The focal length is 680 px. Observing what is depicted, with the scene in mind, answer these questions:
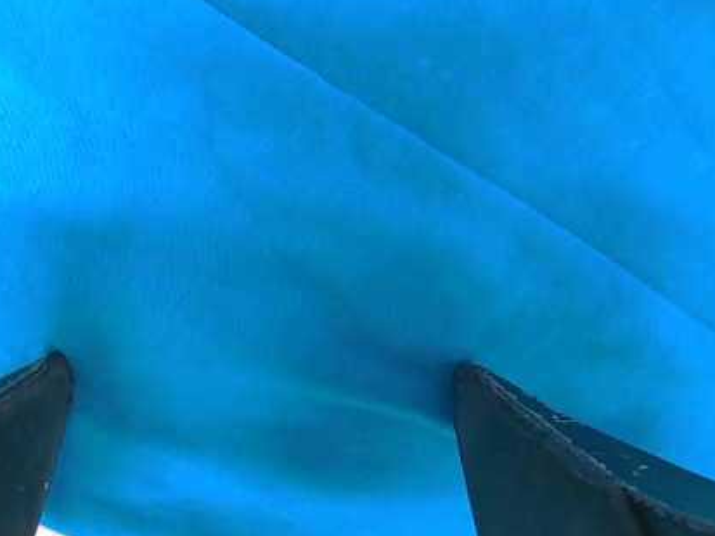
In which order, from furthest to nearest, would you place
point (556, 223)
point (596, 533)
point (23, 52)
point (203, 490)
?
1. point (203, 490)
2. point (556, 223)
3. point (23, 52)
4. point (596, 533)

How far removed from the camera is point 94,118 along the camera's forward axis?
0.121m

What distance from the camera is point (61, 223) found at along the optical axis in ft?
0.422

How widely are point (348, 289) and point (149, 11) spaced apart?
0.209ft

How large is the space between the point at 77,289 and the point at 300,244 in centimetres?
4.8

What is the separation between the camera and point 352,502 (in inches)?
6.46

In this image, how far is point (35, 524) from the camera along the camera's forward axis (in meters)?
0.126

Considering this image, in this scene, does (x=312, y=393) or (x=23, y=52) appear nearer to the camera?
(x=23, y=52)

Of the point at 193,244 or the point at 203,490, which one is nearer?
the point at 193,244

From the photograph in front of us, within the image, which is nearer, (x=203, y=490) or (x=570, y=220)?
(x=570, y=220)

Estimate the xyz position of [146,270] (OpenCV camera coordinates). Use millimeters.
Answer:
(-43, 1, 134)

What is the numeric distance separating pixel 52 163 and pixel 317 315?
0.060 meters

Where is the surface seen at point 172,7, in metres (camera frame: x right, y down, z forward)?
(-0.032, -0.045, 0.115)

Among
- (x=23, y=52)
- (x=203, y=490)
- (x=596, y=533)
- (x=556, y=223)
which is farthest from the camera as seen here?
(x=203, y=490)

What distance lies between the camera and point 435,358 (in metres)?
0.148

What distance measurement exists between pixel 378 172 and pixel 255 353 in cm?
4.6

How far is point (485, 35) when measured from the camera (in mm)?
120

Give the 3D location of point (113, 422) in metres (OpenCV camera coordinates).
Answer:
(-0.056, 0.036, 0.150)

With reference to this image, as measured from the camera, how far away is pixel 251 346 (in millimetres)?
142

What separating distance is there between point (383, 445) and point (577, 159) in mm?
74

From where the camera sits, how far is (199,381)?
14.5 centimetres

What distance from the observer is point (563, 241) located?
0.453ft

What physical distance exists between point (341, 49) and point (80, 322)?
0.077m
